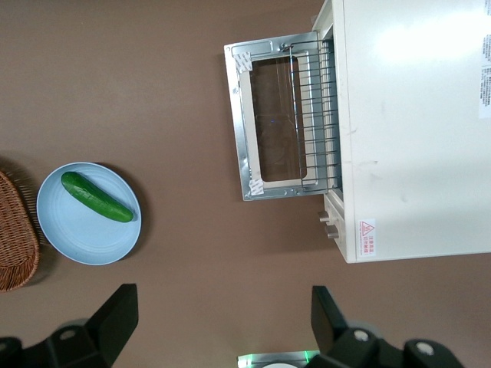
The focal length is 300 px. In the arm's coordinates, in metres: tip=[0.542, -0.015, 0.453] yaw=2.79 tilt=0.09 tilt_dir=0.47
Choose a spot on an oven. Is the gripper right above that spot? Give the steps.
Oven: pixel (415, 130)
Spot straight below the gripper: (258, 170)
Gap right in the image ≈ 0.204 m
Gap up in the image ≈ 0.074 m
Image right, in the arm's axes = (cos(yaw), sin(yaw)) = (cos(2.79), sin(2.79)) = (-0.939, 0.344)
Image up, in the arm's axes = (-sin(yaw), cos(yaw)) = (-0.344, -0.939)
Move = gap right × image right + gap up × image up = 0.204 × (-0.939, 0.344) + 0.074 × (-0.344, -0.939) = (-0.217, 0.001) m
Goal = tip + move = (0.542, -0.015) + (-0.217, 0.001) = (0.325, -0.014) m
Distance to move = √((-0.217)² + 0.001²) = 0.217 m
Lined up (within 0.02 m)? 0.217 ≥ 0.02, so no
